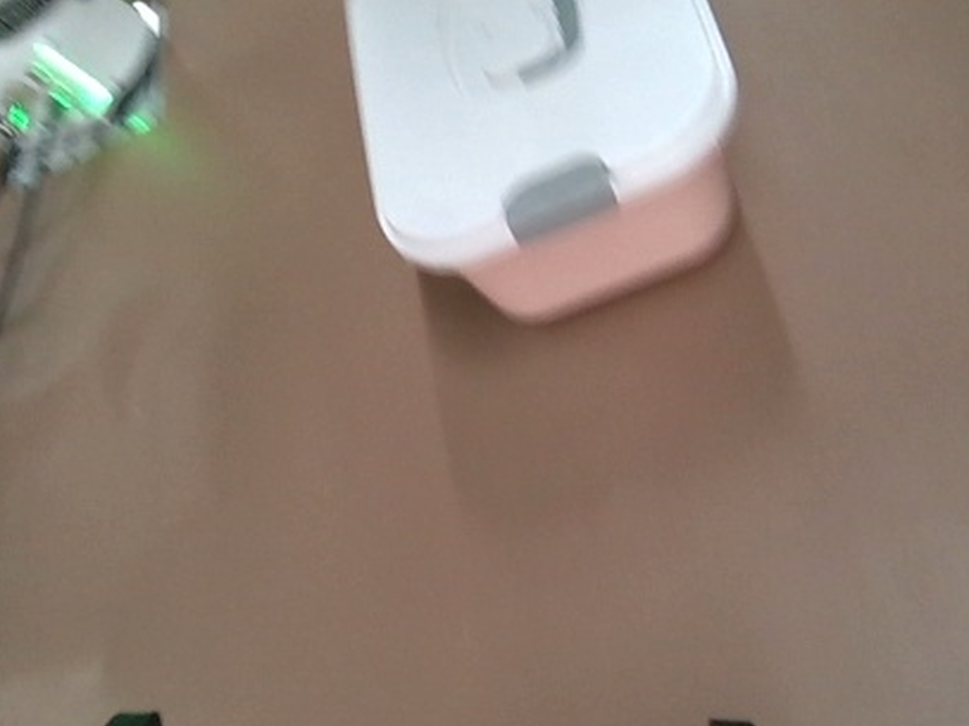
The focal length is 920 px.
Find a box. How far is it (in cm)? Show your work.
Location: (544, 70)
Endpoints: (364, 147), (710, 12)
Size in the image = sqrt((710 - 364)**2 + (147 - 12)**2) = 371 px
True size ~ 24.0 cm
Distance = focal length * true size / size in the image = 920 * 24.0 / 371 = 59.5 cm
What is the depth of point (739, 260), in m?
0.661
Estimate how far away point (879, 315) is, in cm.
60.5
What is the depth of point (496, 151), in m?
0.581
